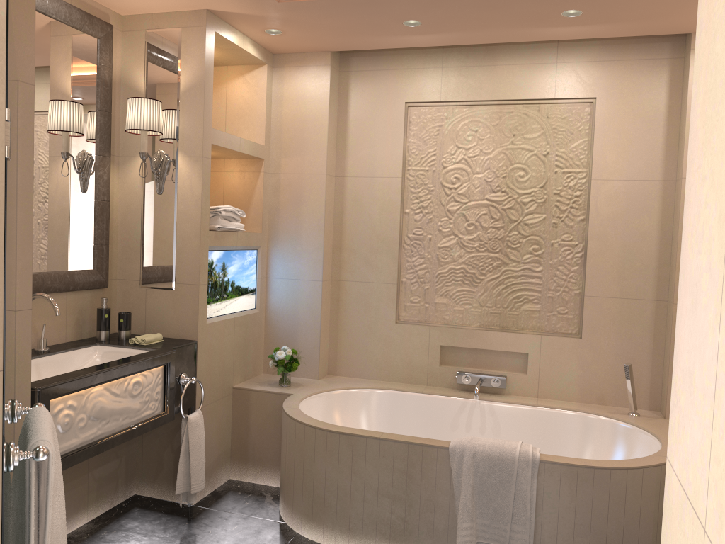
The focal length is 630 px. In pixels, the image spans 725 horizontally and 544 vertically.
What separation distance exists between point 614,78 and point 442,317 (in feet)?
5.34

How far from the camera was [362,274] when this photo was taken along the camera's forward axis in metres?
3.86

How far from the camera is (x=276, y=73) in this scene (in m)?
3.81

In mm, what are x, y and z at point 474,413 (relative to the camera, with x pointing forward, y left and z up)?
(3504, -626, -788)

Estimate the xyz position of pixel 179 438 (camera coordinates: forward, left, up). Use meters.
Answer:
(3.23, 0.94, -0.86)

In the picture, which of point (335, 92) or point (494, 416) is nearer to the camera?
point (494, 416)

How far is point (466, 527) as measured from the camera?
8.29 feet

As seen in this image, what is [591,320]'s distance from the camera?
11.4ft

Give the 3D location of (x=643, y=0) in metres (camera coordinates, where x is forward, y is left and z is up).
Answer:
(2.75, -1.23, 1.19)

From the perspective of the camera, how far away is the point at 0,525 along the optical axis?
3.46ft

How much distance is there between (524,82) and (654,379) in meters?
1.78

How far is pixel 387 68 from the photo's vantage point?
3.76 meters

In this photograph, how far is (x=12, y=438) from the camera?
1448mm

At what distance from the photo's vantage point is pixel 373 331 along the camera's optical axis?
12.6ft

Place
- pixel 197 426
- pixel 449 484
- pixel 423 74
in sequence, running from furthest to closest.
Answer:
pixel 423 74 → pixel 197 426 → pixel 449 484

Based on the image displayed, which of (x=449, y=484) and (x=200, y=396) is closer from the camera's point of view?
(x=449, y=484)

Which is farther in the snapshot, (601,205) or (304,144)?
(304,144)

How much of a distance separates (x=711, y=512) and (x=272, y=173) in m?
3.51

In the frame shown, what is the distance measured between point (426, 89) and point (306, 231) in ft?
3.61

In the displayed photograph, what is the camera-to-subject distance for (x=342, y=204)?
153 inches

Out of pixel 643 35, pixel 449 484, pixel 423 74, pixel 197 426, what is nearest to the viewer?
pixel 449 484

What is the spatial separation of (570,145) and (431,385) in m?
1.59

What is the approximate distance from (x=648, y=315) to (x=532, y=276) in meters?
0.64
